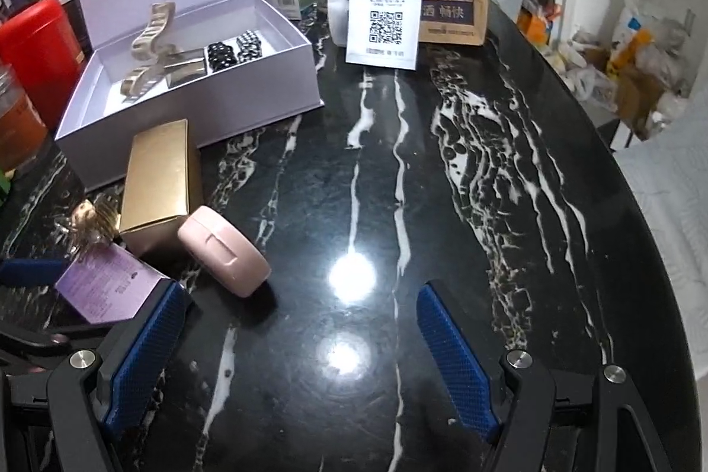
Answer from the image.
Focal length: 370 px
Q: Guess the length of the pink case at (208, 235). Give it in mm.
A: Probably 48 millimetres.
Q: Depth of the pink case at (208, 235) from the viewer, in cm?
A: About 16.2 centimetres.
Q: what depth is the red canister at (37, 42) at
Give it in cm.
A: Close to 30.8 centimetres.
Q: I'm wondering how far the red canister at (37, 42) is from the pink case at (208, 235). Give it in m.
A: Somewhere around 0.346 metres.
